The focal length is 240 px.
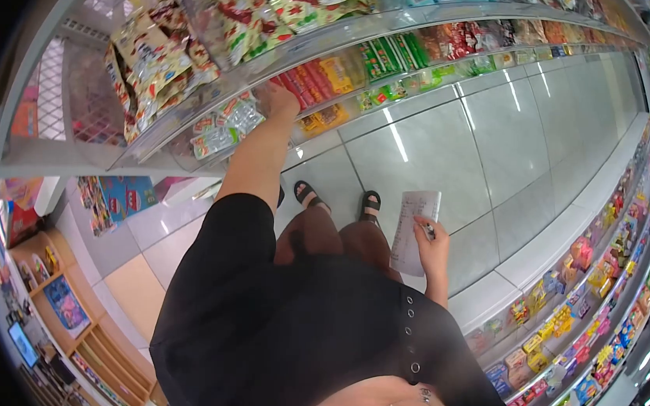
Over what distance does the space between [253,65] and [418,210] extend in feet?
1.412

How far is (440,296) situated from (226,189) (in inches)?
16.86

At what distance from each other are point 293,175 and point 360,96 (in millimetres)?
569

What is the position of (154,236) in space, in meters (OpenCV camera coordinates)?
(-1.078, 0.208, 1.225)

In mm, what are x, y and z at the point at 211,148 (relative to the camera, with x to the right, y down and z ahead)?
(-317, -148, 603)

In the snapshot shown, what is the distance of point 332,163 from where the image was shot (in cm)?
124.0

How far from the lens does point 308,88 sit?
1.903 feet

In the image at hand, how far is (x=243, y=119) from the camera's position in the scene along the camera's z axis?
0.569m

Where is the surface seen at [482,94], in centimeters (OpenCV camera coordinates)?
(96.1, -67.6, 114.0)

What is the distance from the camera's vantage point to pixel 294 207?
1206 millimetres

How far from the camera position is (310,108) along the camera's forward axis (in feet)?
1.957

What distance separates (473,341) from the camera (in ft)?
3.364

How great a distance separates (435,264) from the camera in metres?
0.426

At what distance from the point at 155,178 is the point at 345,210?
0.953m

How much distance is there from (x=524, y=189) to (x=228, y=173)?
5.608 ft

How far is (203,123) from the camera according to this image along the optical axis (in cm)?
57.7

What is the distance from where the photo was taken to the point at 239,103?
54.4 centimetres
